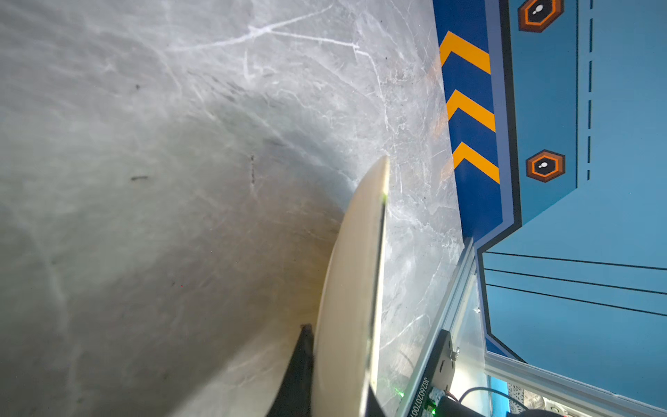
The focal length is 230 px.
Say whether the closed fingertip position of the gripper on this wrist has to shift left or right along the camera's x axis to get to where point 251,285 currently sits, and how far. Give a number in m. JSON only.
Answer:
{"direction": "left", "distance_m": 0.035}

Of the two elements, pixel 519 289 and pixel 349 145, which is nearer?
pixel 349 145

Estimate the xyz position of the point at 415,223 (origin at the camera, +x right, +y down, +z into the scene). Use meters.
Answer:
(0.100, 0.020, 0.258)

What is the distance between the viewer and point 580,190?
1.123 feet

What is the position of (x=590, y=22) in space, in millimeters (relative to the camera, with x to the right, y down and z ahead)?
(322, -206, 282)

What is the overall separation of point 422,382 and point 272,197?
0.263 metres

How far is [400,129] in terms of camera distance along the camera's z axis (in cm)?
23.5

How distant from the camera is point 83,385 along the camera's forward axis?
72 millimetres

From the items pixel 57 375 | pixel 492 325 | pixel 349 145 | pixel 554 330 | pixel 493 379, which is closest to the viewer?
pixel 57 375

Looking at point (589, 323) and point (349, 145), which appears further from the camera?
point (589, 323)

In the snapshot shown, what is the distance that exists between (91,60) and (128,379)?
0.325 ft

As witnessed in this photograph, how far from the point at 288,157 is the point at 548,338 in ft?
2.005

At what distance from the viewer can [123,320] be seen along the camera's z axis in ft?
0.258

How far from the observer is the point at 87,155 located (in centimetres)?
7.3

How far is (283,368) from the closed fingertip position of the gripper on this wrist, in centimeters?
4.8

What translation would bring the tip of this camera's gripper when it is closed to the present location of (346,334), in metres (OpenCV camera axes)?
(0.007, -0.016, -0.027)

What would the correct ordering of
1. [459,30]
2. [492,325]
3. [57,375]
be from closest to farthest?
[57,375] < [459,30] < [492,325]

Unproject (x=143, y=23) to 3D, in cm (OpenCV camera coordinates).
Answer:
(-6.5, -6.1, 8.4)

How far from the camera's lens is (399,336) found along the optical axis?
0.226 meters

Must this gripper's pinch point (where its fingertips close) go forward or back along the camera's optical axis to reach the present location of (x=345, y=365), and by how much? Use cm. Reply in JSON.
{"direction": "back", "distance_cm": 3.1}

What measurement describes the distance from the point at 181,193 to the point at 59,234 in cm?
3.4

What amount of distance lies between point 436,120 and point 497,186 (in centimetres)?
19.1

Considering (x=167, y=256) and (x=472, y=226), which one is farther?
(x=472, y=226)

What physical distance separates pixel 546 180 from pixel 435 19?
0.959 ft

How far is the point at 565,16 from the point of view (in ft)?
0.957

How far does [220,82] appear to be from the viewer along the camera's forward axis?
104 millimetres

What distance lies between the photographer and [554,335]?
43.9 centimetres
